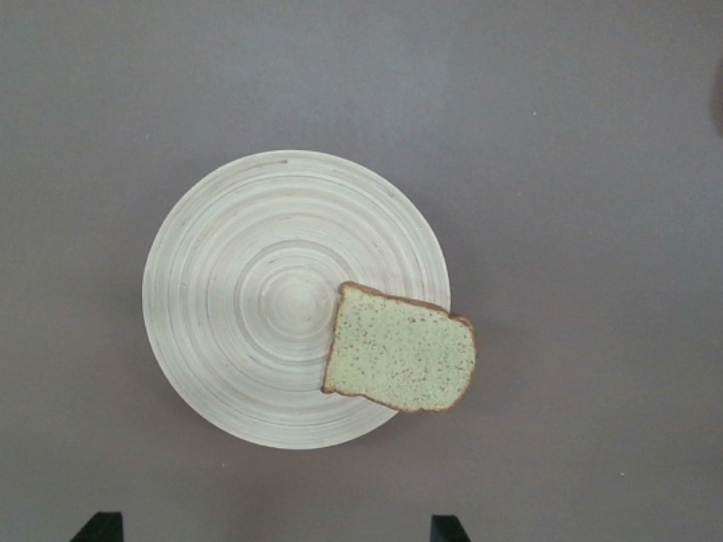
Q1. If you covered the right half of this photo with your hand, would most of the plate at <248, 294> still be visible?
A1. Yes

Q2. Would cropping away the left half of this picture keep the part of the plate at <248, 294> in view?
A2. No

